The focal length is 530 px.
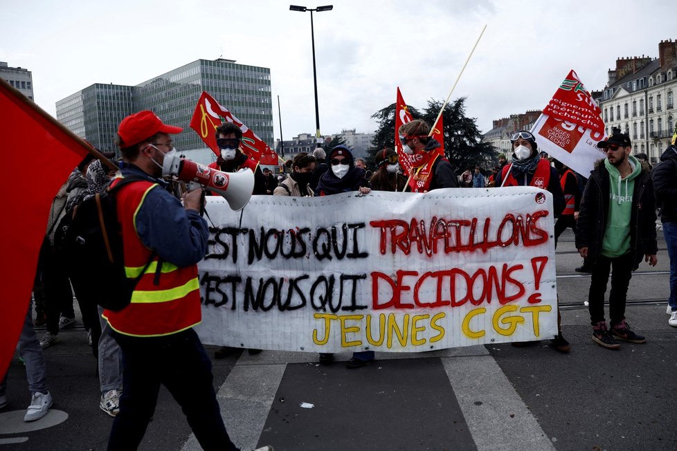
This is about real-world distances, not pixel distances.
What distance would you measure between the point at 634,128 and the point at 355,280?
86687 millimetres

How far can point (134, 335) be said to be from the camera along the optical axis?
237 cm

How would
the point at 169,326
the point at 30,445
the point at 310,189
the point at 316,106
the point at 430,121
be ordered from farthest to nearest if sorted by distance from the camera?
the point at 430,121, the point at 316,106, the point at 310,189, the point at 30,445, the point at 169,326

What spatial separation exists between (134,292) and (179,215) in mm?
411

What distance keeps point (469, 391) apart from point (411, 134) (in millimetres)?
2176

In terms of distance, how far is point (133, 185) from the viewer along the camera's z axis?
7.57ft

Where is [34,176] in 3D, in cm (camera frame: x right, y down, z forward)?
(-131, -21, 227)

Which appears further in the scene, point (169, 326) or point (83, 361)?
point (83, 361)

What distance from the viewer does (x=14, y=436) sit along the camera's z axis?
3398 mm

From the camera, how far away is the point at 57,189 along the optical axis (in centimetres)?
237

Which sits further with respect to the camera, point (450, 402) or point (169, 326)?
point (450, 402)

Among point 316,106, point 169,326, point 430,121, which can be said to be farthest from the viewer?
point 430,121

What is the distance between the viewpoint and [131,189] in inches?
90.0

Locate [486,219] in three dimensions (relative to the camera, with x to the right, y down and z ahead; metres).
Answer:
(1.21, -0.05, 4.29)

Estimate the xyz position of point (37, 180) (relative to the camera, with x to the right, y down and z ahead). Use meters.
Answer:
(-1.31, -0.19, 2.28)

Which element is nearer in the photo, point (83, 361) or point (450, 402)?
point (450, 402)

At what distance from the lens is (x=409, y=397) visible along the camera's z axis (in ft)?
12.1

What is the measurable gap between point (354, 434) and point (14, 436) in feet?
7.25

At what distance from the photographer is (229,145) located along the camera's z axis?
17.1 ft

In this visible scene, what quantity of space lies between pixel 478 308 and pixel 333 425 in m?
1.62

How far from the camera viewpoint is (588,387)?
3.70 meters

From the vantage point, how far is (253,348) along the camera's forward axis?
4.36 m

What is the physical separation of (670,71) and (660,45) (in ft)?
16.1
